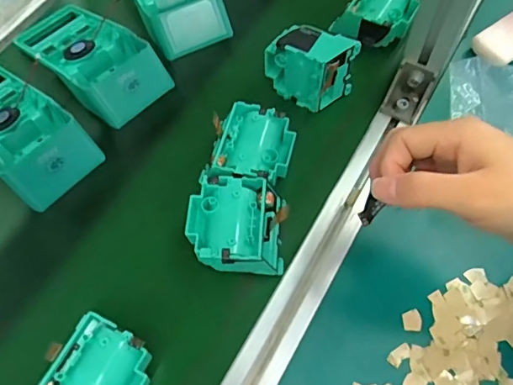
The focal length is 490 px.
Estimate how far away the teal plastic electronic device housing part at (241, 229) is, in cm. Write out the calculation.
Edge pixels: (232, 175), (232, 272)
Physical size: about 8.2 cm
Size in pixels = 272 - 175 = 97 px
Distance from the camera = focal length * physical size / size in pixels = 490 * 8.2 / 97 = 41.4 cm
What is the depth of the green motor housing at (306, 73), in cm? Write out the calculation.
Edge pixels: (263, 53), (359, 53)
Physical size: about 9.1 cm
Size in pixels = 359 - 263 = 96 px
Distance from the camera = focal length * physical size / size in pixels = 490 * 9.1 / 96 = 46.4 cm
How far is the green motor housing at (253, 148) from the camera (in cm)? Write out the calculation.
Edge pixels: (215, 141), (290, 158)
Physical size: about 7.1 cm
Size in pixels = sqrt((290 - 215)^2 + (158 - 141)^2) = 77 px
Distance from the camera = focal length * physical size / size in pixels = 490 * 7.1 / 77 = 45.2 cm
